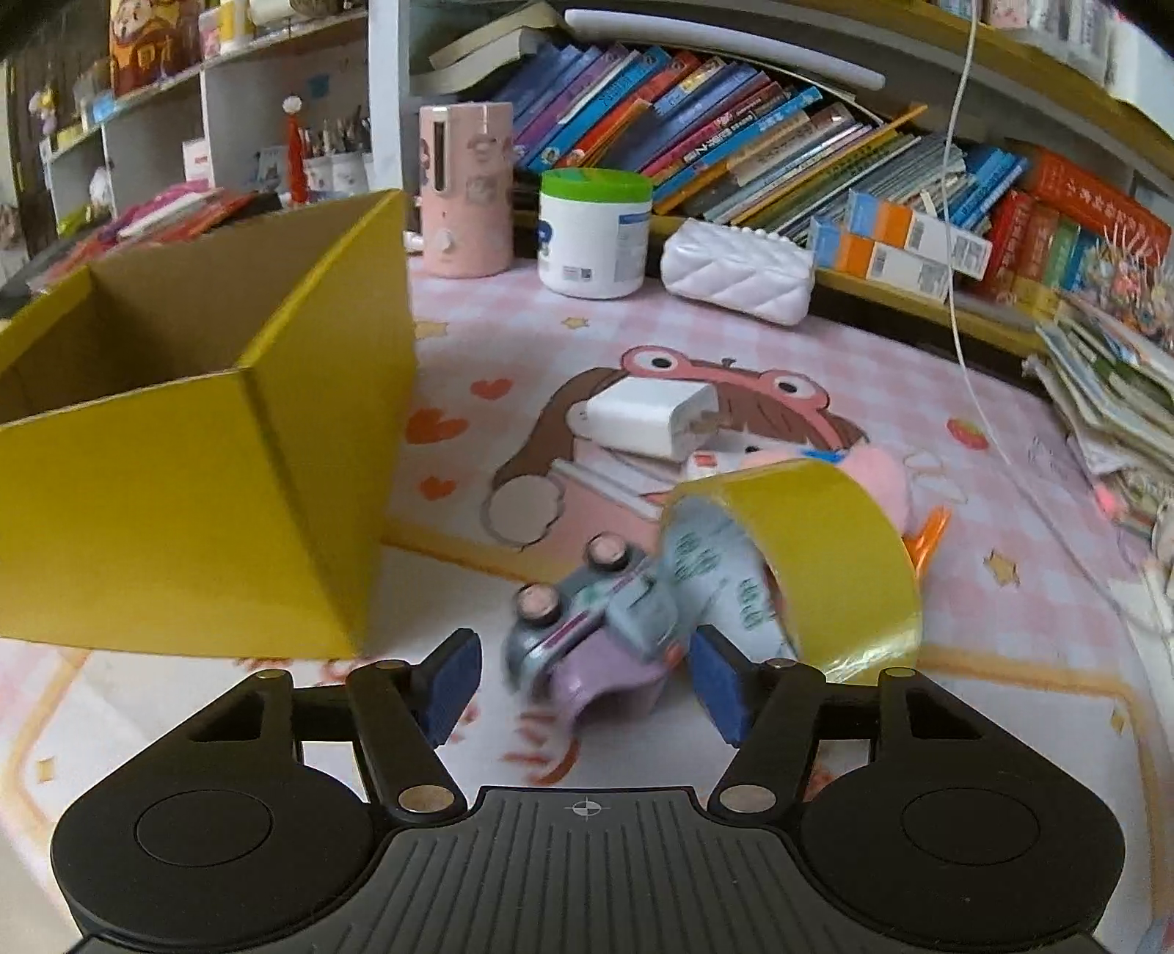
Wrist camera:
Should a gripper that must stay clear of the yellow tape roll avoid moving left from the pink tumbler, as seen by the camera?
=> No
When handing tools across in bottom-to-top image order, which of the white charger or the green lid passes over first?
=> The white charger
Suppose the pink tumbler and the white quilted purse trade spots. Would the pink tumbler then be the one farther left in the image?
=> No
Which side of the yellow tape roll would you tap to send it toward the middle of the picture, right or left?
=> Right
